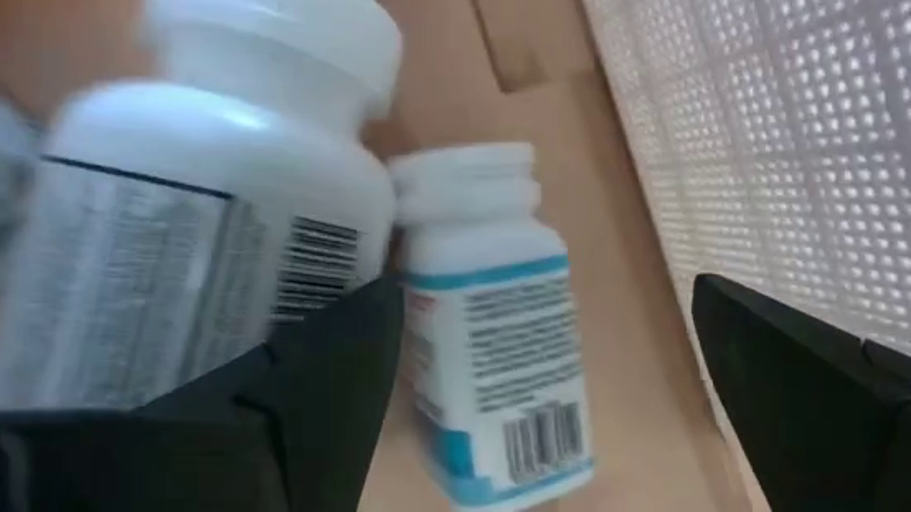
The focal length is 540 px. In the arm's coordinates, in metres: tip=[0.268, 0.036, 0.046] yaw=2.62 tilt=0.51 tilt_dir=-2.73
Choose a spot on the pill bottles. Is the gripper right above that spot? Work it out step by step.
Pill bottles: pixel (481, 306)
Spot straight below the gripper: (542, 301)
Gap right in the picture ≈ -0.014 m
Gap up in the picture ≈ 0.000 m
Picture right, in the arm's axes = (cos(yaw), sin(yaw)) = (cos(2.62), sin(2.62)) = (-0.867, 0.498)
Picture up, in the arm's axes = (-sin(yaw), cos(yaw)) = (-0.498, -0.867)
Move = gap right × picture right + gap up × picture up = -0.014 × (-0.867, 0.498) + 0.000 × (-0.498, -0.867) = (0.012, -0.007) m
Target = tip + move = (0.268, 0.036) + (0.012, -0.007) = (0.280, 0.029) m
Distance to move = √(0.012² + (-0.007)²) = 0.014 m
Lined up (within 0.02 m)? 0.014 < 0.02, so yes
